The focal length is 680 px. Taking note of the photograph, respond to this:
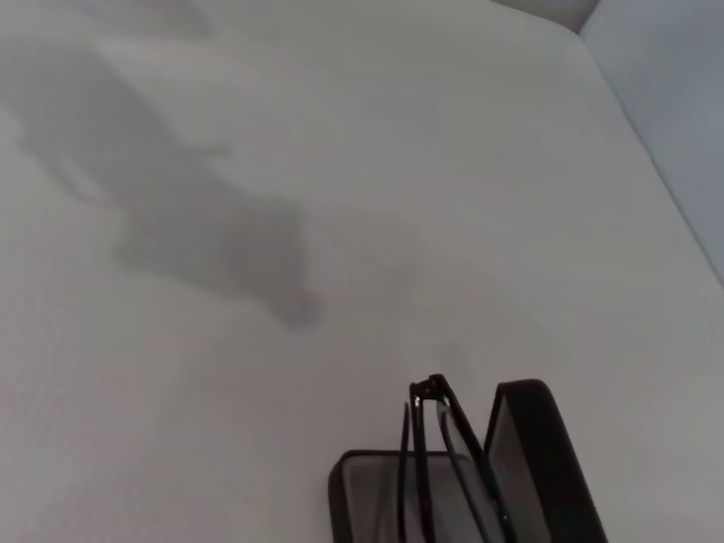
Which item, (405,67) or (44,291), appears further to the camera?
(405,67)

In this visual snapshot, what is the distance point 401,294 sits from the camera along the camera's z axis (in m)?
0.36

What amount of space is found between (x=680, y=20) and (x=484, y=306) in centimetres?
33.9

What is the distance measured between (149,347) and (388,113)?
0.814ft

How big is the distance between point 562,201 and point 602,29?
0.25 m

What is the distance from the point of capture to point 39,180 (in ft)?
1.03

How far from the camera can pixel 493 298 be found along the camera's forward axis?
1.290ft

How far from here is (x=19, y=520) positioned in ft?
0.74

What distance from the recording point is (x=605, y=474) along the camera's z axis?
1.137ft

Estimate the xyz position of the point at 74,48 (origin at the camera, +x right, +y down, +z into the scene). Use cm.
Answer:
(-16.0, -12.2, 37.4)

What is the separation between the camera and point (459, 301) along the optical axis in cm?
38.0

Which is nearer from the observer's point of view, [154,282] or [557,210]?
[154,282]

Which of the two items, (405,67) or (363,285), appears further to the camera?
(405,67)

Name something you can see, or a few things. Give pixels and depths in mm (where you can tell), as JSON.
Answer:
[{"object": "grey tray", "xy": [362, 497], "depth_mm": 271}, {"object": "glasses", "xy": [436, 464]}, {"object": "lid", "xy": [543, 464]}]

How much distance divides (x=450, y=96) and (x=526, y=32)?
0.18m

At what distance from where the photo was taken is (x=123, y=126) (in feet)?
1.17

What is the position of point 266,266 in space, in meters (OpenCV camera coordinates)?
(-0.051, -0.003, 0.339)

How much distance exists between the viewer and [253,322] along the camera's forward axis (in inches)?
12.42
